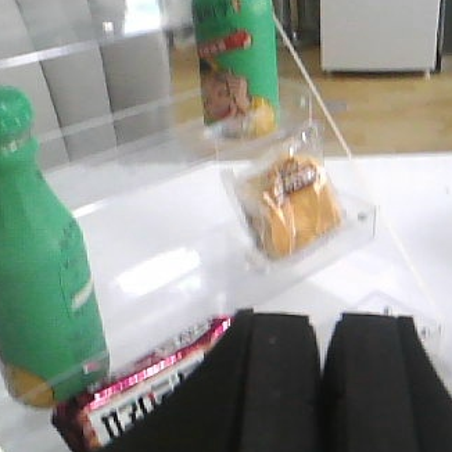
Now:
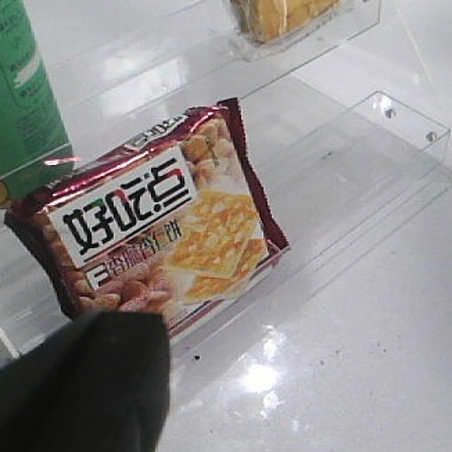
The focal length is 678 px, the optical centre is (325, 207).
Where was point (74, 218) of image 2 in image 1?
[110, 418]
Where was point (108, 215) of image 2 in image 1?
[139, 414]
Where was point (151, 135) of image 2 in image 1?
[179, 341]
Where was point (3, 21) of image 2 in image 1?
[69, 260]
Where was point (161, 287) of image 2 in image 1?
out of view
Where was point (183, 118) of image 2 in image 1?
[207, 327]
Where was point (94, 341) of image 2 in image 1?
on the gripper
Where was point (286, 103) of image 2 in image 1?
[293, 302]
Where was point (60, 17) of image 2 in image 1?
[94, 225]
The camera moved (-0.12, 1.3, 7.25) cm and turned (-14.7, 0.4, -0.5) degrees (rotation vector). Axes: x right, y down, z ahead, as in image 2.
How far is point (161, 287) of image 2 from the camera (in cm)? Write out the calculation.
Same point in image 1: out of view, so can't triangulate
Depth ~ 40.1 cm
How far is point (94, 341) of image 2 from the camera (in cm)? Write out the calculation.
Same point in image 1: it moves with the camera, so can't triangulate
Depth ~ 10.2 cm
